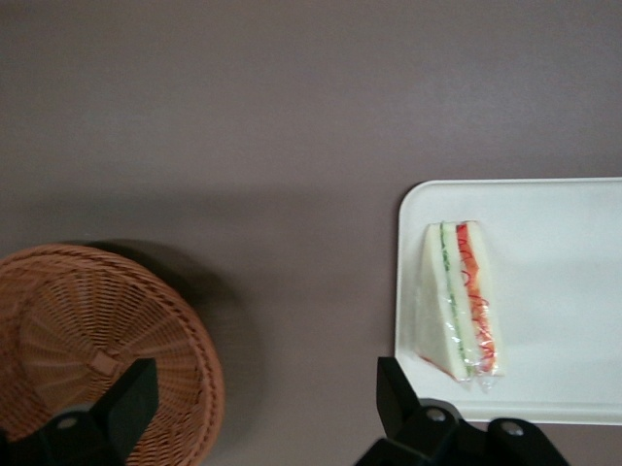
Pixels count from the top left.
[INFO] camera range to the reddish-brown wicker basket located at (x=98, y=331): 42 cm
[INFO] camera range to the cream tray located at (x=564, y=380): 41 cm
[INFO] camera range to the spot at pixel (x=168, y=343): 41 cm
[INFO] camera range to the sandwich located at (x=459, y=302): 33 cm
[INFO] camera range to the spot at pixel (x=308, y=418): 44 cm
